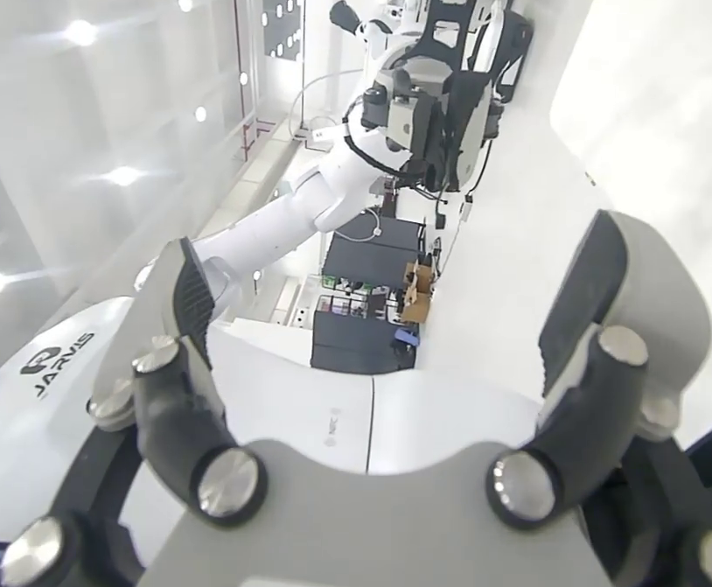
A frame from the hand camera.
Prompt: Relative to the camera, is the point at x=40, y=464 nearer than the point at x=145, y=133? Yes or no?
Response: Yes

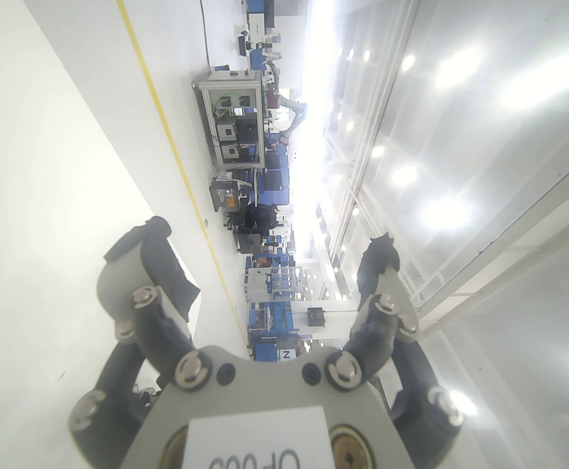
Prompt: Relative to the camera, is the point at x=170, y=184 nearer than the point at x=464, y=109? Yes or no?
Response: Yes

